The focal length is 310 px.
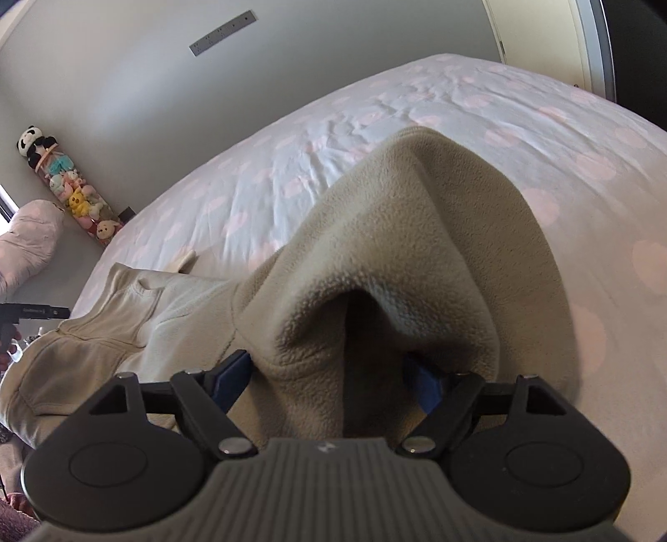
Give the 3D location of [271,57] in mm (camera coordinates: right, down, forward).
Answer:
(-346, -1342, 1518)

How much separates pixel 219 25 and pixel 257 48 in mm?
301

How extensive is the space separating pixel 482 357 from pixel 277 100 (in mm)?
2007

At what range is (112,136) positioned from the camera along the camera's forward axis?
1.60 m

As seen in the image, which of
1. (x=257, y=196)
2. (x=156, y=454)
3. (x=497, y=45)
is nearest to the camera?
(x=156, y=454)

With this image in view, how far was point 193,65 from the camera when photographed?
1450mm

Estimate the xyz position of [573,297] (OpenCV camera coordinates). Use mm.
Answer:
(233, 16, 231)

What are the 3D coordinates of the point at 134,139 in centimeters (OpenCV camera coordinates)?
(-130.6, -95.3, 165.6)

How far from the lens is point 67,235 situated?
1.63m

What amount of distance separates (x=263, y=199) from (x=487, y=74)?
705 millimetres

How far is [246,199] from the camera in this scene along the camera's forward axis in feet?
2.22

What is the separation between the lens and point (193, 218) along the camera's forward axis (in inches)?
30.39

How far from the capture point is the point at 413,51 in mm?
1582

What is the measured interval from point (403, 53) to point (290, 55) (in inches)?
28.36

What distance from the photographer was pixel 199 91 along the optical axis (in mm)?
1570

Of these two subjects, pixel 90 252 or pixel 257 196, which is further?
pixel 90 252

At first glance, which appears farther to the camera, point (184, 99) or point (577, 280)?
point (184, 99)

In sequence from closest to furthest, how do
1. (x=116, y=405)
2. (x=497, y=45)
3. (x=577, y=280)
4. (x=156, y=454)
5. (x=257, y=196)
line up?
(x=156, y=454) < (x=116, y=405) < (x=577, y=280) < (x=257, y=196) < (x=497, y=45)

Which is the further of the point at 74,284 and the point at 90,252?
the point at 90,252

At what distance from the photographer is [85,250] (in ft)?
5.80

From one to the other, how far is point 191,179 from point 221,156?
0.485 ft

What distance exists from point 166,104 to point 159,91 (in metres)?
0.11

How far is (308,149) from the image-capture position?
28.64 inches
